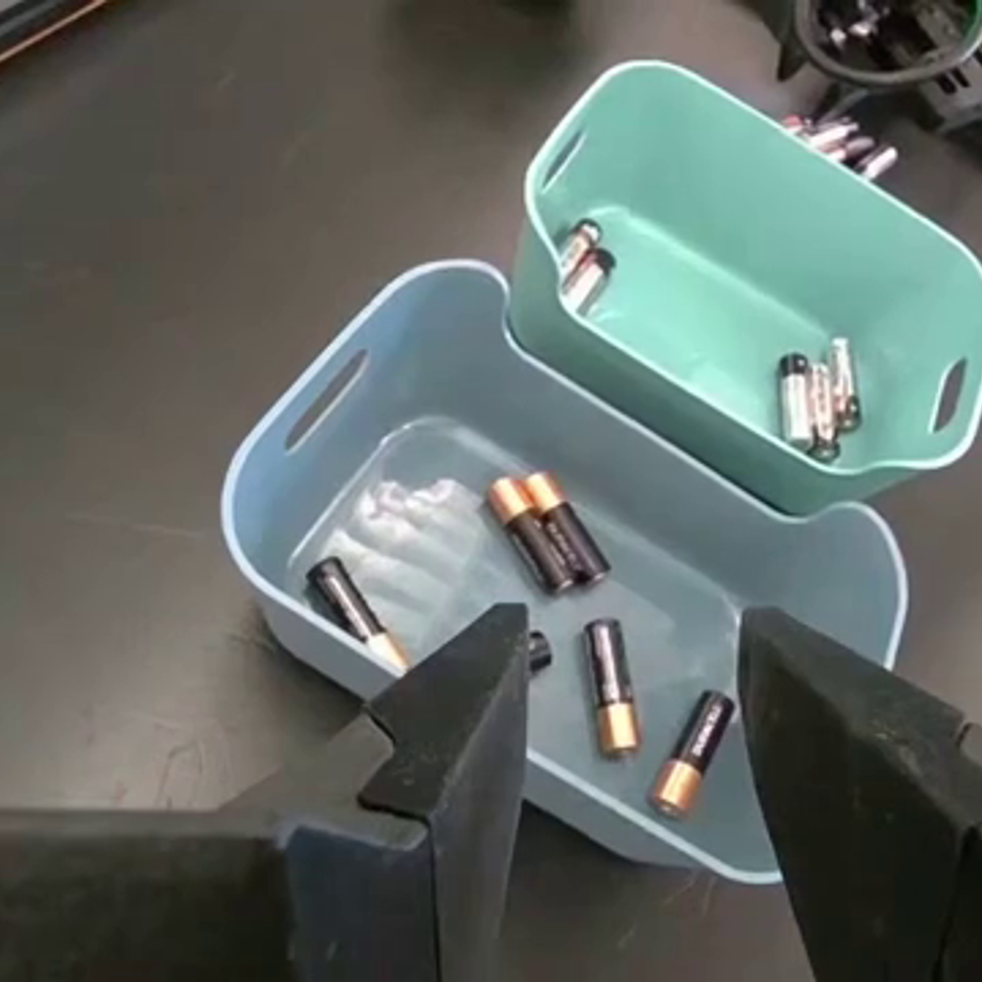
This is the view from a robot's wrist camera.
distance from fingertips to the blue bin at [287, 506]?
Roughly 203 mm
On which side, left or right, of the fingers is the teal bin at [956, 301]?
Right
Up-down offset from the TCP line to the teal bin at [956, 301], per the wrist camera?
Up by 3 mm
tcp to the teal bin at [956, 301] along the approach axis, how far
Roughly 314 mm
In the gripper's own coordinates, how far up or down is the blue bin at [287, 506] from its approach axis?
Down by 45 mm
